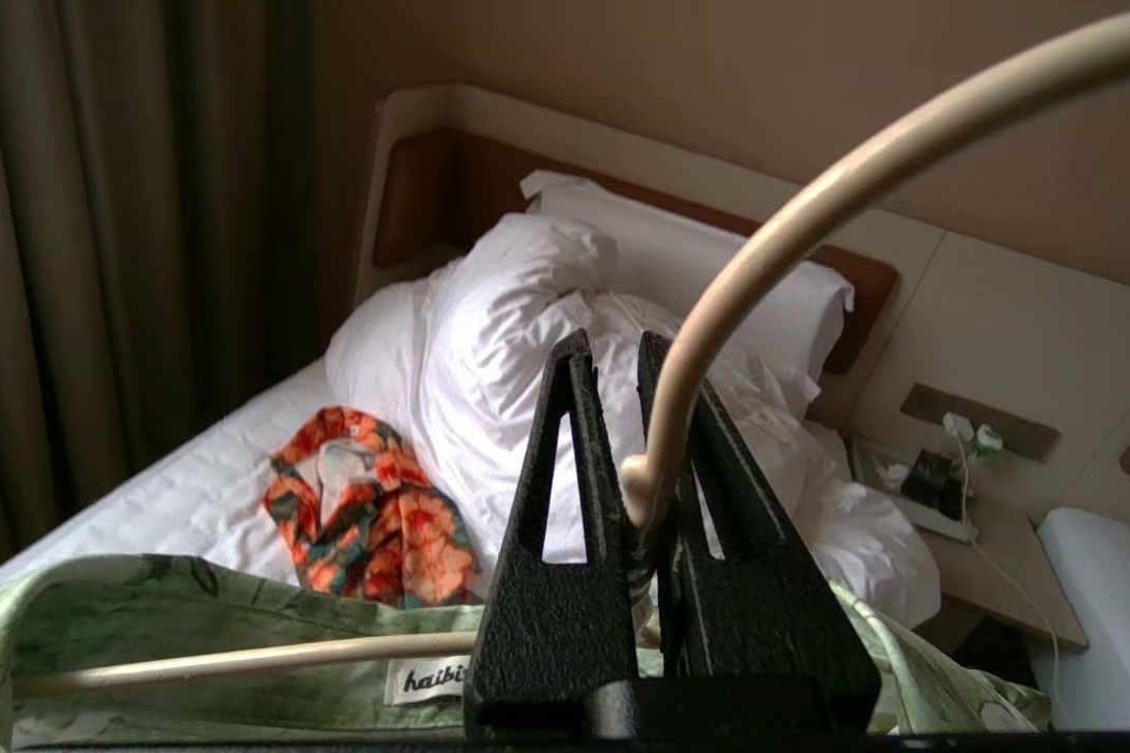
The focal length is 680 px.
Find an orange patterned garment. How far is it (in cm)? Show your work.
Position in the image: (371, 529)
Opposite edges: (292, 556), (434, 487)
Apparent size = sqrt((434 - 292)^2 + (556 - 487)^2) = 158 px
Actual size ≈ 22.5 cm
Depth = focal length * actual size / apparent size = 680 * 22.5 / 158 = 96.8 cm
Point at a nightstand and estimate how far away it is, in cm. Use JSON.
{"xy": [980, 597], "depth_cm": 139.0}
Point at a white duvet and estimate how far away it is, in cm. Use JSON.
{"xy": [465, 327], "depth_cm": 105.3}
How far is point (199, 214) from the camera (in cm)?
175.4
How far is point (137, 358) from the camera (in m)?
1.672
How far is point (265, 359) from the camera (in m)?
2.061
